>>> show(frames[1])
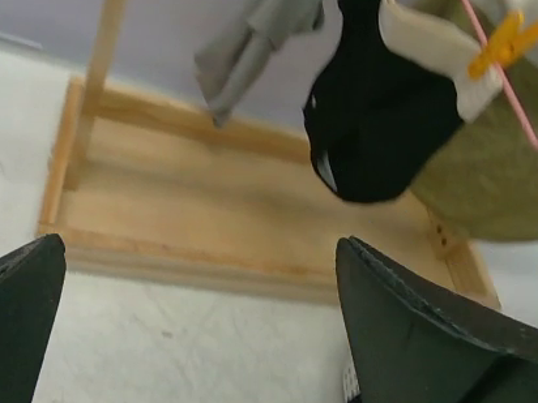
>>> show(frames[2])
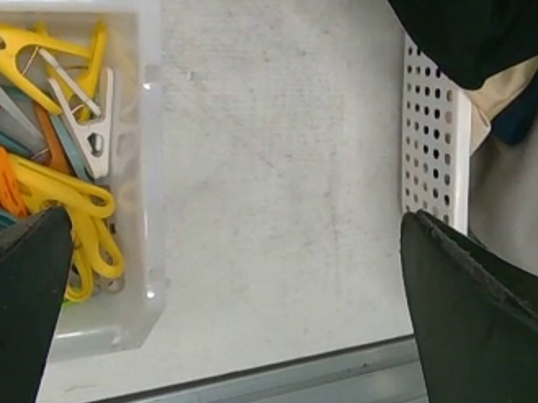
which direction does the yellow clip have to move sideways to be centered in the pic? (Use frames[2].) Right
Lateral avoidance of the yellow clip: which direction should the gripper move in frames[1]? Left
